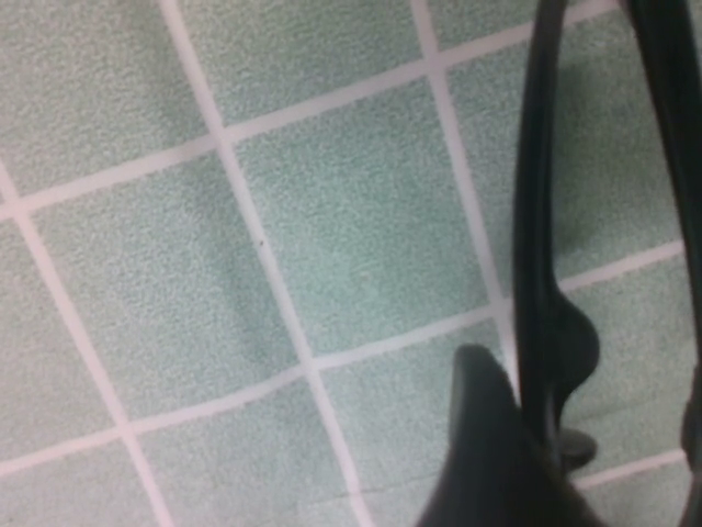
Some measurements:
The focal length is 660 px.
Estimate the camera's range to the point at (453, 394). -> 0.127 metres
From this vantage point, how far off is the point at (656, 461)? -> 0.143 metres
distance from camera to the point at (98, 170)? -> 0.115 metres
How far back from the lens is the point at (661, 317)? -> 0.132 metres
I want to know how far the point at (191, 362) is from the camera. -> 0.128 metres
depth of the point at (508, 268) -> 0.126 metres
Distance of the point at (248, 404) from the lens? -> 0.132 metres
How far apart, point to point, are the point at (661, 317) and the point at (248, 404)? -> 0.084 metres
